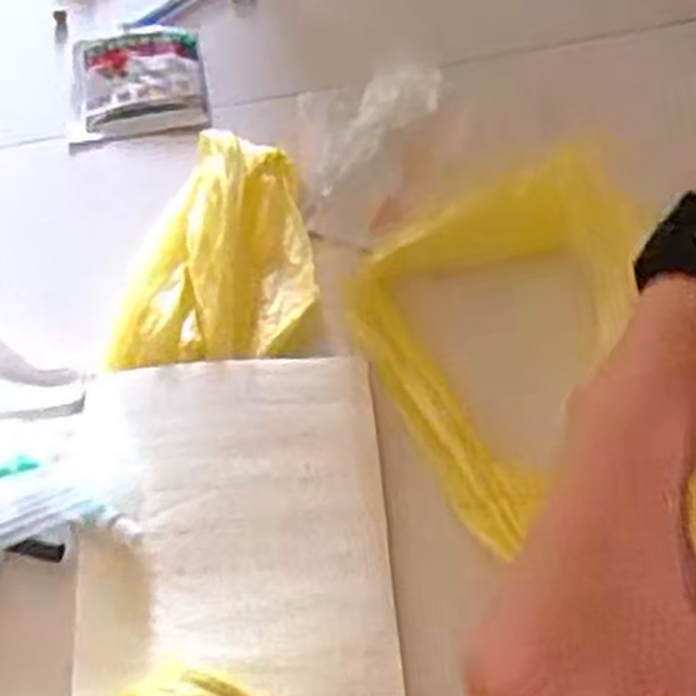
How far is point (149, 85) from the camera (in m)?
0.569
